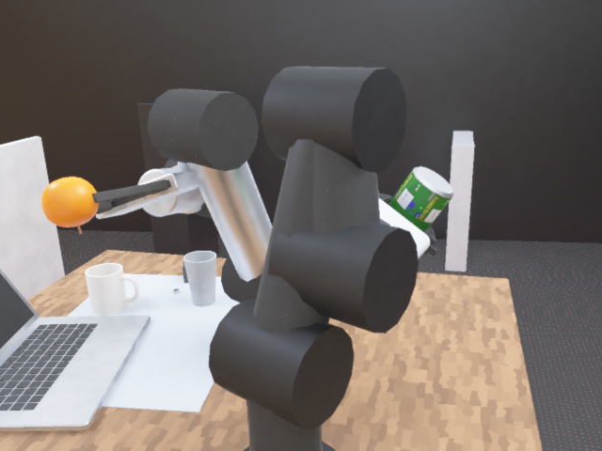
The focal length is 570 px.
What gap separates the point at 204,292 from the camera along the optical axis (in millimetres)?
1161

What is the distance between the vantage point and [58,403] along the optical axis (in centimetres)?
85.6

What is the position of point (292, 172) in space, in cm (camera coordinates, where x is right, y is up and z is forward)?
(-0.9, 5.6, 59.9)

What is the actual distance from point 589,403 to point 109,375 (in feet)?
6.956

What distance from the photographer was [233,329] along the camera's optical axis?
61.1 centimetres

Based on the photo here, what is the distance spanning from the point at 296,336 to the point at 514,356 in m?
0.544

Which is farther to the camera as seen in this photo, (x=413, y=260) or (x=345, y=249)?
(x=413, y=260)

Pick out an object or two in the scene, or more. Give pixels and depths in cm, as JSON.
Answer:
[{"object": "laptop", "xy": [7, 351], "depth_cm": 100.4}, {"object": "cup", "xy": [201, 276], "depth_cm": 114.6}, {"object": "mug", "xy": [109, 288], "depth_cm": 113.7}]

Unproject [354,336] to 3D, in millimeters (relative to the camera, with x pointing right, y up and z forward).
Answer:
(98, -204, 1042)

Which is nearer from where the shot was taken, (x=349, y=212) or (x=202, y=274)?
(x=349, y=212)

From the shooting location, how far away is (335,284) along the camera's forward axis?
54.7 cm

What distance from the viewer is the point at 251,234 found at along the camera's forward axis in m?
0.870

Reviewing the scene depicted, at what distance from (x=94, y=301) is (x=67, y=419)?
35.8 cm

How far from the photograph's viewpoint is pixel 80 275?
1.355 metres

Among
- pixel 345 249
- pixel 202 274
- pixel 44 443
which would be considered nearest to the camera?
pixel 345 249

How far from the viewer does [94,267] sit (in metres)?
1.178

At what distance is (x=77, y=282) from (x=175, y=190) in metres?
0.664

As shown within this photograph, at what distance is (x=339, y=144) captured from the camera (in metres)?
0.568
